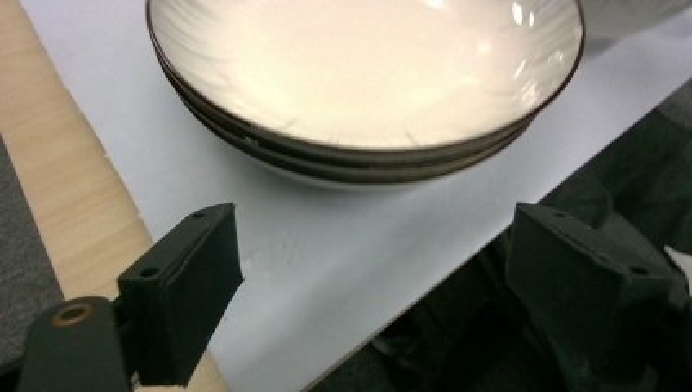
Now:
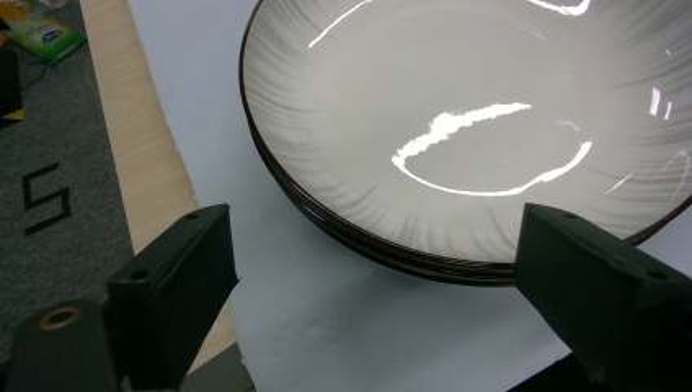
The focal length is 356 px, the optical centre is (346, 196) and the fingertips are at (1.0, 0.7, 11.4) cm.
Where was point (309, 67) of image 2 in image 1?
[218, 21]
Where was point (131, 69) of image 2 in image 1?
[15, 42]
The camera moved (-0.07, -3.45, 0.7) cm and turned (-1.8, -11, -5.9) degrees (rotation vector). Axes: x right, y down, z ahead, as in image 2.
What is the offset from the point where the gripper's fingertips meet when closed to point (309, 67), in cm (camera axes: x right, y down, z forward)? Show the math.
In image 1: (218, 21)
Lens distortion: small
Corrected for the turn = (218, 21) rotated by (1.8, 11, 5.9) degrees = (308, 6)
Disparity in y = 6 − 67 = -61 px
Pixels from centre = 6 − 196 = -190 px
Depth = (focal length × move down − pixels from centre × move ahead) ÷ disparity = (356 × (-3.45) − (-190) × 0.7) ÷ (-61) = (-1228.2 − (-133)) ÷ (-61) = -1095.2 ÷ (-61) = 18.0 cm
Right of the camera = (x − centre x) × depth ÷ focal length = (309 − 346) × 18.0 ÷ 356 = -1.9 cm
Down from the camera = (y − centre y) × depth ÷ focal length = (67 − 196) × 18.0 ÷ 356 = -6.5 cm
Offset = (right, down, depth) − fingertips = (-1.9, -6.5, 18.0) − (1.0, 0.7, 11.4) = (-2.9, -7.2, 6.6) cm
Would the fingertips close on that exact spot? no
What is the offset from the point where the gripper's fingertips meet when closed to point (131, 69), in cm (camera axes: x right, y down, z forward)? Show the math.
In image 1: (15, 42)
Lens distortion: small
Corrected for the turn = (15, 42) rotated by (1.8, 11, 5.9) degrees = (136, 24)
Disparity in y = 24 − 69 = -45 px
Pixels from centre = 24 − 196 = -172 px
Depth = (focal length × move down − pixels from centre × move ahead) ÷ disparity = (356 × (-3.45) − (-172) × 0.7) ÷ (-45) = (-1228.2 − (-120.4)) ÷ (-45) = -1107.8 ÷ (-45) = 24.6 cm
Right of the camera ≈ -15.0 cm
Down from the camera ≈ -8.9 cm
Offset = (right, down, depth) − fingertips = (-15.0, -8.9, 24.6) − (1.0, 0.7, 11.4) = (-16.0, -9.6, 13.2) cm
Would the fingertips close on that exact spot? no
